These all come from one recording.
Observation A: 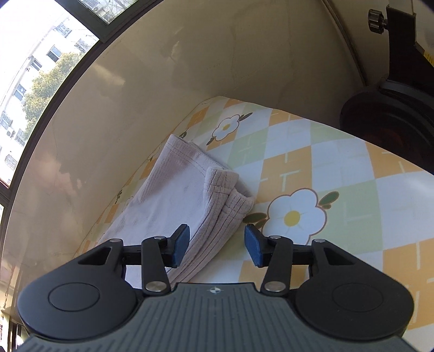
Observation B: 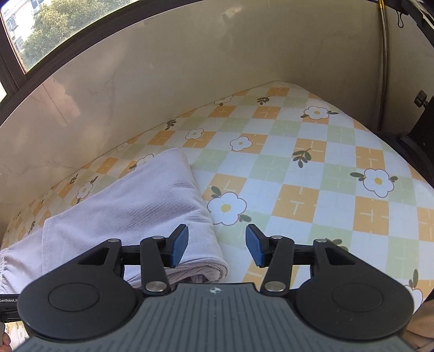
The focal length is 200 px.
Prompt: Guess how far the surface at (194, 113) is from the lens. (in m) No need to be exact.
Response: About 0.50 m

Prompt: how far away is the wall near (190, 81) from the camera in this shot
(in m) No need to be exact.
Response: About 0.47 m

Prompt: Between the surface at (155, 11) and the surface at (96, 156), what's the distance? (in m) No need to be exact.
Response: About 0.45 m

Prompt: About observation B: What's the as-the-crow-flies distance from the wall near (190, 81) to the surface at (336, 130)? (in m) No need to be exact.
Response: About 0.36 m

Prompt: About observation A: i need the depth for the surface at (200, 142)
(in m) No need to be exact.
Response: About 0.33 m

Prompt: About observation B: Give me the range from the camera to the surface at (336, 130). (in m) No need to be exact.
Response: About 0.33 m

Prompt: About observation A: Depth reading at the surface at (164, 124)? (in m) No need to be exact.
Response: About 0.46 m

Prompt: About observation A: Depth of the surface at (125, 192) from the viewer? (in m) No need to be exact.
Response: About 0.46 m

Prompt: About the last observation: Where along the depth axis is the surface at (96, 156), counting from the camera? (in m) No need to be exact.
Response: About 0.51 m

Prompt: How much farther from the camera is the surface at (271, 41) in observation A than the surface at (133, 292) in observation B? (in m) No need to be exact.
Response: 0.40 m

